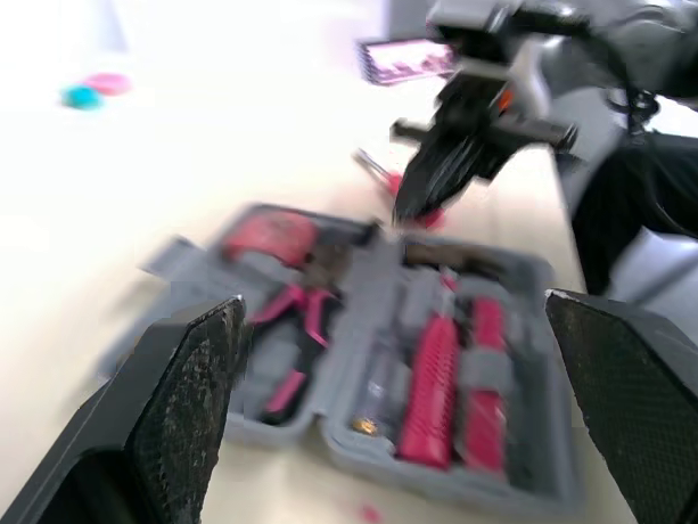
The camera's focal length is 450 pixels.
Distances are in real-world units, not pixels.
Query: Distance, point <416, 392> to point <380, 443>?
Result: Somewhere around 1.4 in.
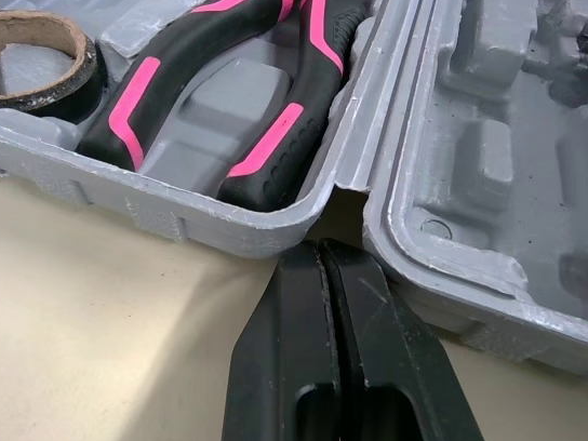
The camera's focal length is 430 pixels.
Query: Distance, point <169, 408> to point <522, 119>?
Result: Somewhere around 5.0 in.
